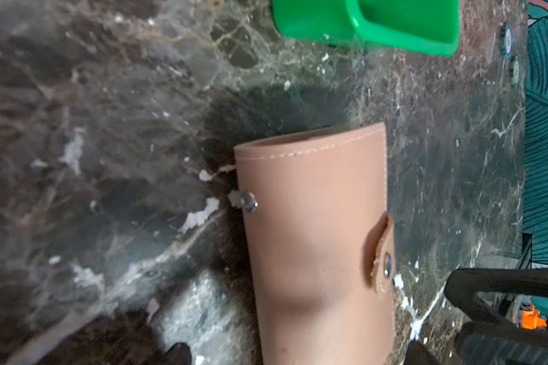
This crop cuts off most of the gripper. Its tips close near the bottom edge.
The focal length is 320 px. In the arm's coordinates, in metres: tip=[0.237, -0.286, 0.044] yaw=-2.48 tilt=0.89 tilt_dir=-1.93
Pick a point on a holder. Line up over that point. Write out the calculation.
Holder: at (321, 286)
Where the gripper would land: (226, 323)
Error right in the image ≈ 0.016 m
Error up in the image ≈ 0.016 m
Image right, in the arm's axes = (cos(yaw), sin(yaw)) = (cos(-2.48), sin(-2.48)) = (-0.789, -0.614)
Image up, in the arm's axes = (-sin(yaw), cos(yaw)) = (0.614, -0.789)
Move = error right * image right + error up * image up = 0.016 * (-0.789, -0.614) + 0.016 * (0.614, -0.789) = (-0.003, -0.022) m
Goal = tip + move = (0.237, -0.286) + (-0.003, -0.022) = (0.234, -0.308) m
Distance to move = sqrt((-0.003)^2 + (-0.022)^2) = 0.022 m
Lined up already (within 0.02 m)? 0.022 >= 0.02, so no
